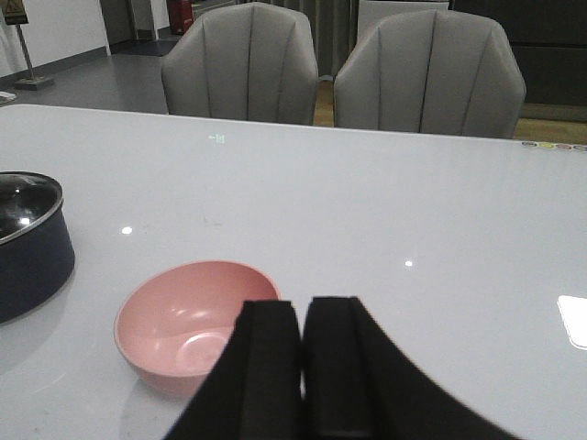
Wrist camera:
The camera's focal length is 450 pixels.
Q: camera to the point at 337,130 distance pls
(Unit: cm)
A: 89.5 cm
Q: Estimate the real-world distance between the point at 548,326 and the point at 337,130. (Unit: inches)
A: 21.9 in
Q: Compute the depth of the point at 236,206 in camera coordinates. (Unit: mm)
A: 634 mm
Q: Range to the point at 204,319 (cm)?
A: 41.9 cm
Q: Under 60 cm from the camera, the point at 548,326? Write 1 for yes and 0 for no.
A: 1
